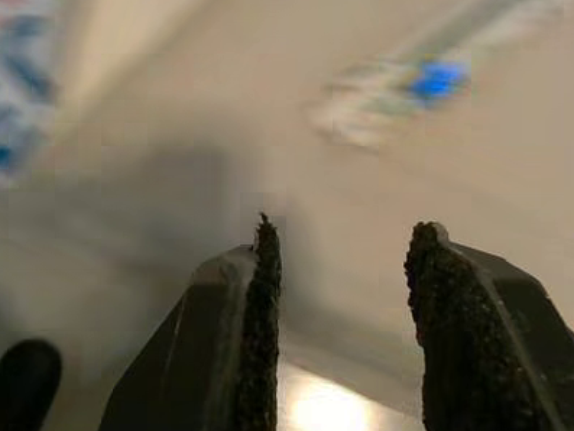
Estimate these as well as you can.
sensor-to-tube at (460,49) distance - 22.7 cm
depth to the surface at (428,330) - 9.3 cm
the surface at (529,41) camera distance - 23.2 cm
